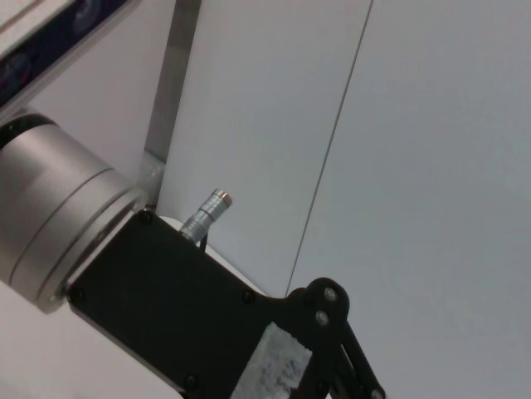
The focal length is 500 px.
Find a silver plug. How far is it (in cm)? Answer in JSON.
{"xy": [208, 212], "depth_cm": 18.0}
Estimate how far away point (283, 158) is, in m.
0.62
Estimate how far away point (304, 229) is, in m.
0.59
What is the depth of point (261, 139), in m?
0.66
